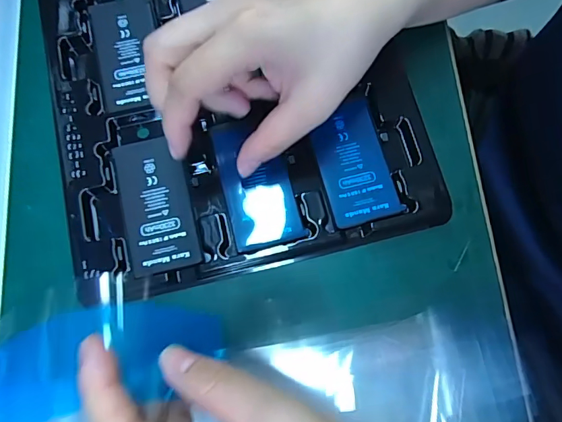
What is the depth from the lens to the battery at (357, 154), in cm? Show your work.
Opposite edges: (348, 98), (389, 216)
Real size parallel to the image plane ≈ 8.0 cm
Size in pixels = √((389 - 348)² + (216 - 98)²) = 125 px
Focal length ≈ 440 px
Depth = focal length × real size / size in pixels = 440 × 8.0 / 125 = 28.2 cm
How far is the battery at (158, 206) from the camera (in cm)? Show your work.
Opposite edges: (140, 142), (168, 271)
Real size parallel to the image plane ≈ 8.1 cm
Size in pixels = √((168 - 140)² + (271 - 142)²) = 132 px
Depth = focal length × real size / size in pixels = 440 × 8.1 / 132 = 27.0 cm
